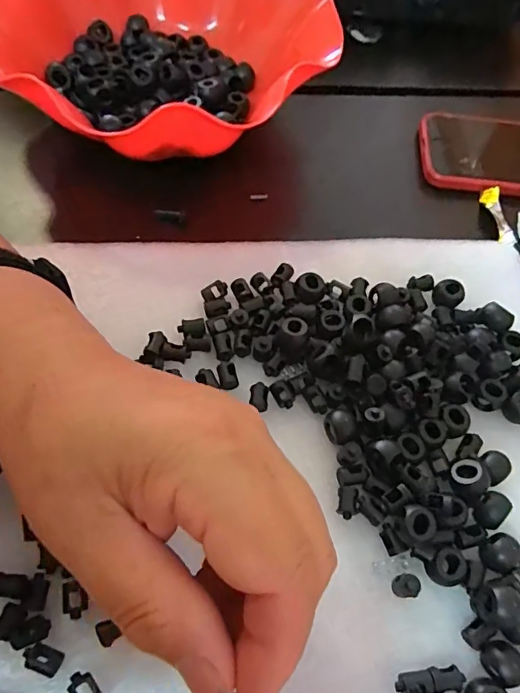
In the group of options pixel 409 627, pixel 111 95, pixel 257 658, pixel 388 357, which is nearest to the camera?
pixel 257 658

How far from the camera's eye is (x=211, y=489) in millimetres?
108

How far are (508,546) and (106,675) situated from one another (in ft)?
0.600

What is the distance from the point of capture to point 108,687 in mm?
177

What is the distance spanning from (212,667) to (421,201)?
34.5 centimetres

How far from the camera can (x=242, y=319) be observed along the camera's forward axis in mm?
261

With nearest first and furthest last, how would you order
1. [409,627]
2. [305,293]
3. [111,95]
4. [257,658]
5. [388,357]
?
1. [257,658]
2. [409,627]
3. [388,357]
4. [305,293]
5. [111,95]

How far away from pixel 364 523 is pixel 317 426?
0.176ft

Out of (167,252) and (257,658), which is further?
(167,252)

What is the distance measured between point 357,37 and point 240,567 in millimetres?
475

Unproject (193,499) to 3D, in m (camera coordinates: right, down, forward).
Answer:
(-0.016, 0.037, 0.109)

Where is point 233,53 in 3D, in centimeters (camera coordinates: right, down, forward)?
(-2.0, -21.9, 39.6)

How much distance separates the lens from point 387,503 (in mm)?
212

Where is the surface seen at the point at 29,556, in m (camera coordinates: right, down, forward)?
(-0.101, 0.093, 0.199)

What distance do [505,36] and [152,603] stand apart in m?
0.537

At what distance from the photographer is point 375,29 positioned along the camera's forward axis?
1.471 feet

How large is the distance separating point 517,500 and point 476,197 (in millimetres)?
222

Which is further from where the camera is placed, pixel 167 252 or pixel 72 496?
pixel 167 252

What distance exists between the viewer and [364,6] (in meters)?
0.432

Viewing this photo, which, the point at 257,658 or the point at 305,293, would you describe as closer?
the point at 257,658

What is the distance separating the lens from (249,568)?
10.6 cm

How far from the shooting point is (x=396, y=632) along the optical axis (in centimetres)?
19.4

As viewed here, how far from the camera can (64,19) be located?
0.381 metres
